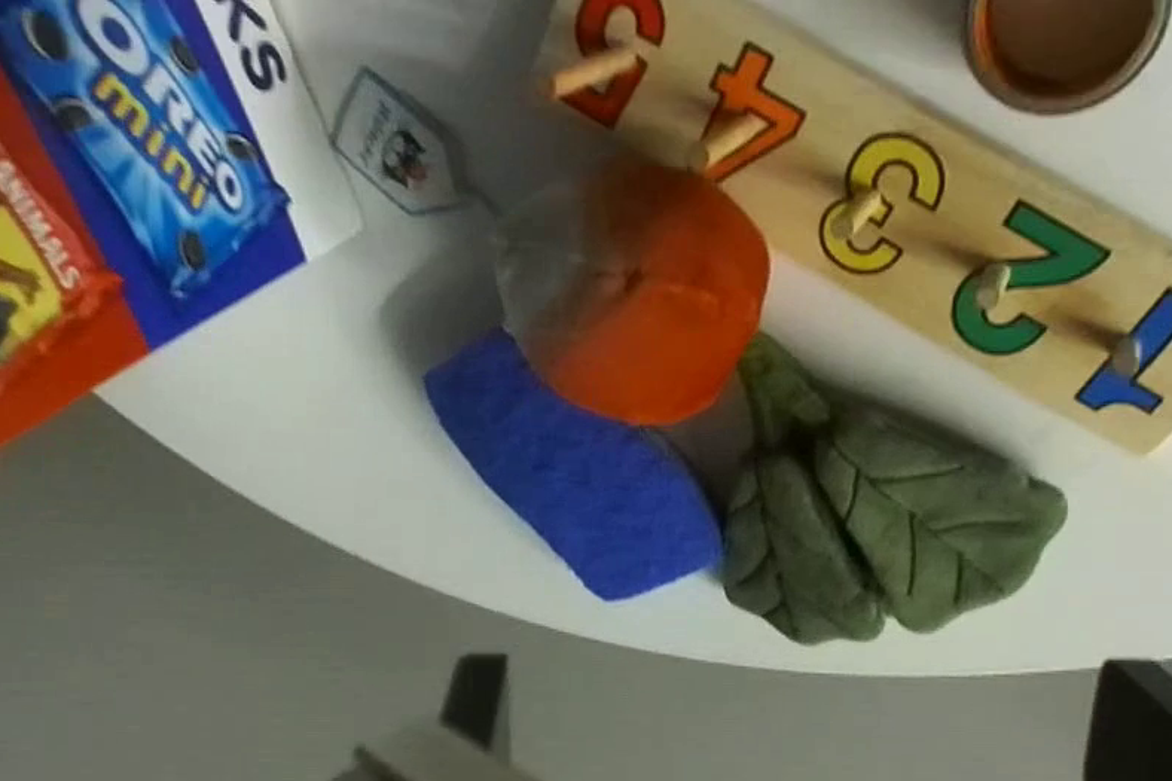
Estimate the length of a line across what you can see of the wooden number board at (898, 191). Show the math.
Physical size ≈ 5.5 cm
Edge pixels: (844, 289), (942, 114)
Size in pixels = √((942 - 844)² + (289 - 114)²) = 201 px
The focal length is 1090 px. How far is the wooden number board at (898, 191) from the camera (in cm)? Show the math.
Distance = focal length × physical size / size in pixels = 1090 × 5.5 / 201 = 29.8 cm
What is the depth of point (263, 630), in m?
0.838
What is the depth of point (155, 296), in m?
0.313
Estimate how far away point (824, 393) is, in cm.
34.6
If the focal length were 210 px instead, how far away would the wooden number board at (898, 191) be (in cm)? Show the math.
Distance = focal length × physical size / size in pixels = 210 × 5.5 / 201 = 5.7 cm
